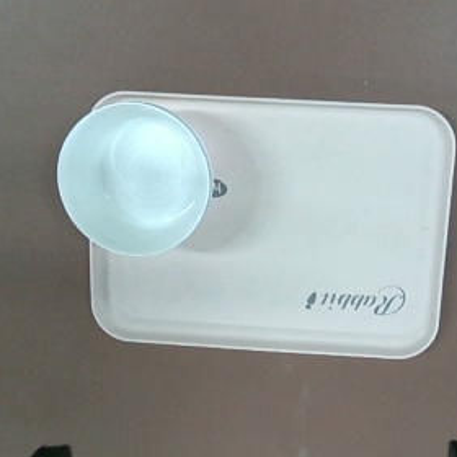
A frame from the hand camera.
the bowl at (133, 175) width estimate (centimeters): 12
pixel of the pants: not in view
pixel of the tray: (332, 226)
